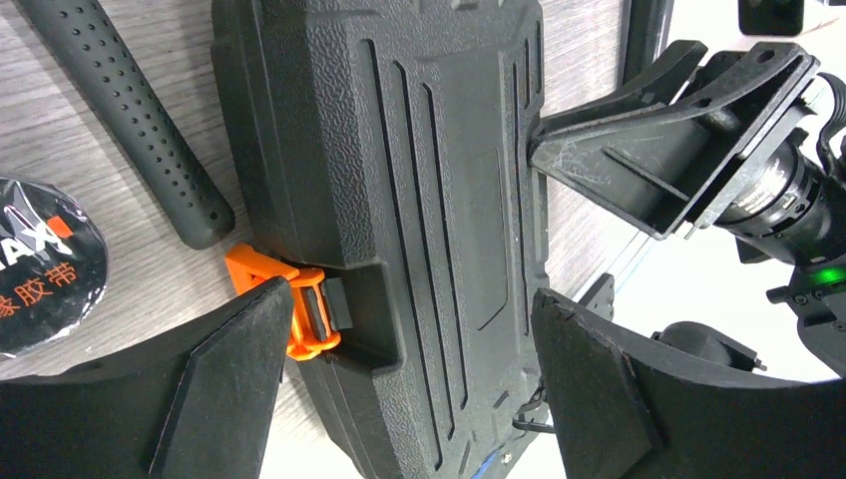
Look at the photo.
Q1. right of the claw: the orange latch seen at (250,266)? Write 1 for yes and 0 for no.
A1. 0

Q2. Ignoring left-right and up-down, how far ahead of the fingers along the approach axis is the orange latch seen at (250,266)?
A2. 1.4 centimetres.

